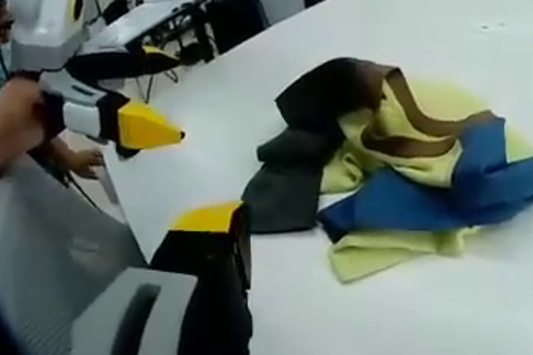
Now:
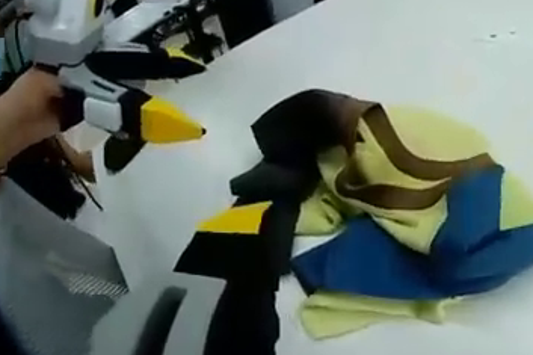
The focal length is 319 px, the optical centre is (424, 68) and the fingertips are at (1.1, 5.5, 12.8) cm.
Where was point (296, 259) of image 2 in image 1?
[323, 211]
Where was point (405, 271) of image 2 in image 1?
[428, 204]
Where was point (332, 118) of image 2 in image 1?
[359, 81]
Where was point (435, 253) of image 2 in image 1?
[455, 184]
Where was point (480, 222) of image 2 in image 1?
[489, 158]
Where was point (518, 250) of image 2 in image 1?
[523, 181]
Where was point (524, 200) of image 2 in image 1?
[525, 144]
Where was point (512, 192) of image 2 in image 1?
[514, 137]
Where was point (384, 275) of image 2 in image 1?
[409, 211]
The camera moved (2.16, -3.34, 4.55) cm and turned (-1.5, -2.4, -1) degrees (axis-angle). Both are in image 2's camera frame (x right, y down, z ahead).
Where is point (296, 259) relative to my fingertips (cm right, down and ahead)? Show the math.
Match in image 1: (323, 211)
Lens distortion: too large to triangulate
Depth by eye ≈ 19.2 cm
Right of the camera ≈ -9.5 cm
Down from the camera ≈ 14.1 cm
Offset = (right, down, depth) - fingertips = (-9.5, 14.1, 19.2) - (1.1, 5.5, 12.8) = (-10.6, 8.6, 6.4) cm
Between the fingers? no
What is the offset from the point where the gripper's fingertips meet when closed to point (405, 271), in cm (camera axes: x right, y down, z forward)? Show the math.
Match in image 1: (428, 204)
Lens distortion: too large to triangulate
Depth by eye ≈ 17.1 cm
Right of the camera ≈ -1.2 cm
Down from the camera ≈ 12.7 cm
Offset = (right, down, depth) - fingertips = (-1.2, 12.7, 17.1) - (1.1, 5.5, 12.8) = (-2.3, 7.2, 4.3) cm
Between the fingers? no
